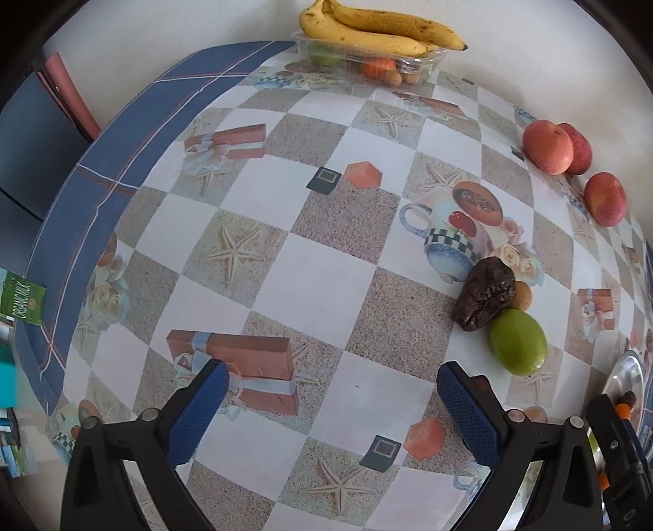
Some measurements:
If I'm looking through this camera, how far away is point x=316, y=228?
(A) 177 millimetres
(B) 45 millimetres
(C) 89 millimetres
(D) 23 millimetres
A
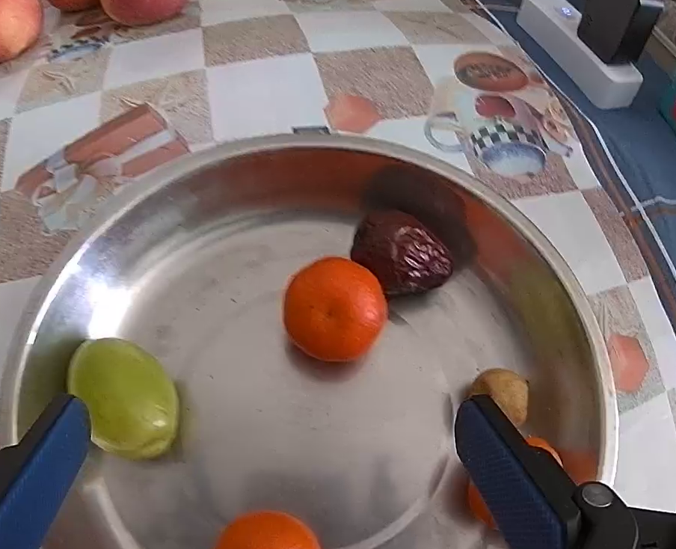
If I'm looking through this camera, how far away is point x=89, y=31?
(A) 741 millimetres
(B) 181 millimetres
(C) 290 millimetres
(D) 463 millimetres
C
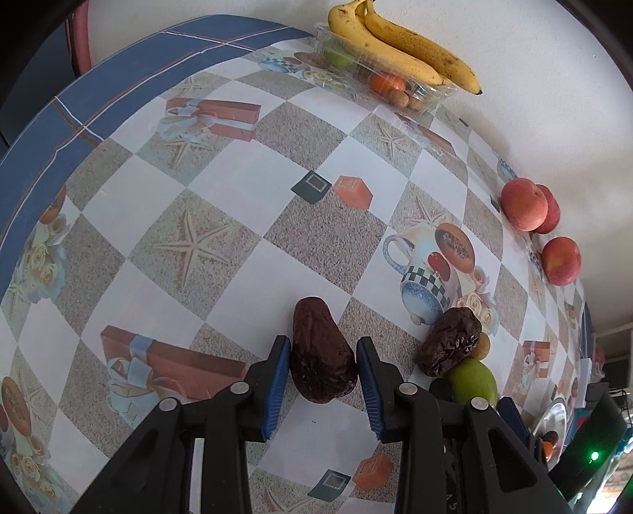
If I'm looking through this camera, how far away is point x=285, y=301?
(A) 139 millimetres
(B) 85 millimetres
A
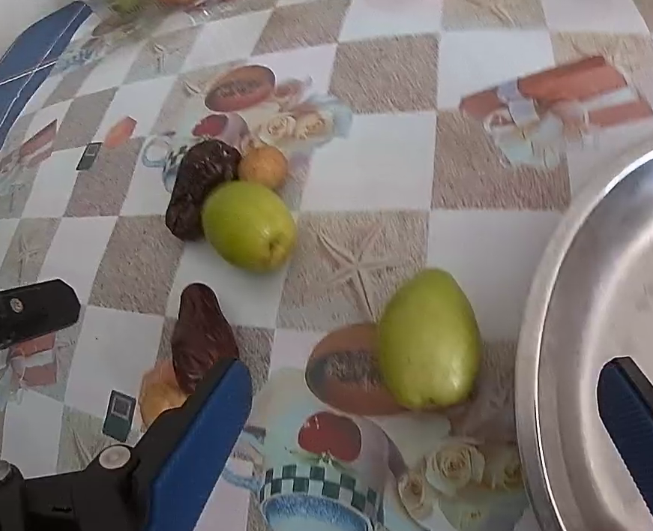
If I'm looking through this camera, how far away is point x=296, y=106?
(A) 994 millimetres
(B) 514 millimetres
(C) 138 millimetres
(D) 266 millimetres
D
